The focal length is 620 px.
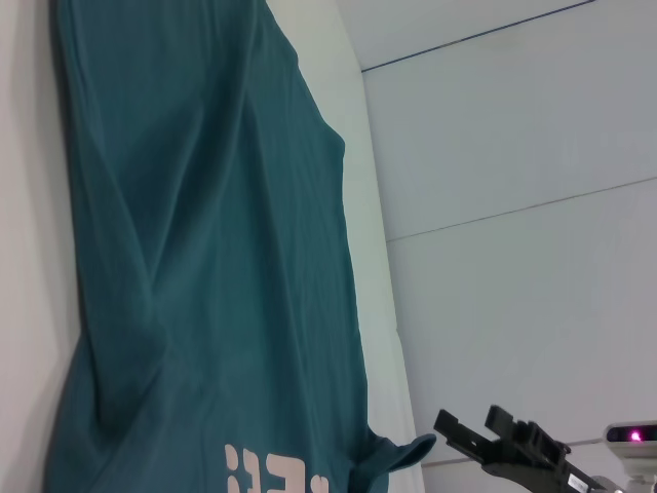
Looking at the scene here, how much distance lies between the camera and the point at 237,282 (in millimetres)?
392

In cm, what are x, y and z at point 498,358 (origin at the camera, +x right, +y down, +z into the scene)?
(26.9, 16.6, 96.3)

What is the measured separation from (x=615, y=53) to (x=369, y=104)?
0.444 m

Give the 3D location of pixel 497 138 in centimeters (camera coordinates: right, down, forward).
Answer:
(31.0, -20.0, 111.5)

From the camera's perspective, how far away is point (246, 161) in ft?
1.494

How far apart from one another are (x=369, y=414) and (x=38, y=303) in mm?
491

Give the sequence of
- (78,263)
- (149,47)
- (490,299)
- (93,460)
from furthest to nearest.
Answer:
(490,299) → (149,47) → (78,263) → (93,460)

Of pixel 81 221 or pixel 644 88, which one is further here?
pixel 644 88

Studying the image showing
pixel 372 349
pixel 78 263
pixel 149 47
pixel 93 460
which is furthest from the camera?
pixel 372 349

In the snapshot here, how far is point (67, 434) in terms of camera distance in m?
0.214

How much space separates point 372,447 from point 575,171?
687 mm

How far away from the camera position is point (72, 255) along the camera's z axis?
0.248 m

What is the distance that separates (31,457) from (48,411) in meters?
0.017

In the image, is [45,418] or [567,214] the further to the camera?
[567,214]

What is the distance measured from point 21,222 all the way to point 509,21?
45.23 inches

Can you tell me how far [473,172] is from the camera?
110.5 cm

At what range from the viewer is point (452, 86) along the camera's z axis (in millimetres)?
1190

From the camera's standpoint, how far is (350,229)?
0.793 metres

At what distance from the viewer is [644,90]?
106.0 centimetres

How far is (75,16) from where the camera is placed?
10.74 inches

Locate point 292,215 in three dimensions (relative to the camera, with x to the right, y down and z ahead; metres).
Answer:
(-0.027, -0.031, 0.547)

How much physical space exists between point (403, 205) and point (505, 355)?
32.0 centimetres

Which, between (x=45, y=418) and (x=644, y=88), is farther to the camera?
(x=644, y=88)
